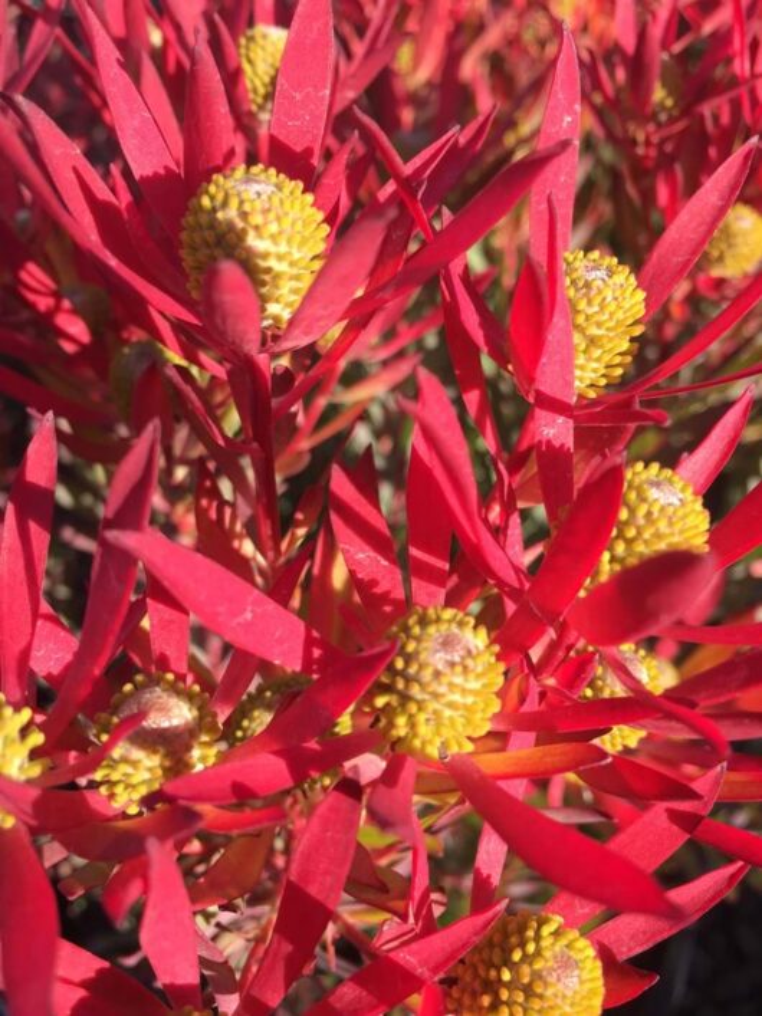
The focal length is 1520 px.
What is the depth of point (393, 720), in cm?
20.9
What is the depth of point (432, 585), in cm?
22.2
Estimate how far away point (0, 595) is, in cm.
20.6
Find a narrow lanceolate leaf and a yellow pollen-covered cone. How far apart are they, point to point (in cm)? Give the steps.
Narrow lanceolate leaf: pixel (108, 576), depth: about 19.1 cm
Yellow pollen-covered cone: pixel (256, 236), depth: about 21.6 cm
Offset in the image plane: about 5.0 cm
Depth offset = 21.6 - 19.1 = 2.5 cm
Distance = sqrt(offset in the image plane^2 + depth offset^2) = sqrt(5.0^2 + 2.5^2) = 5.6 cm
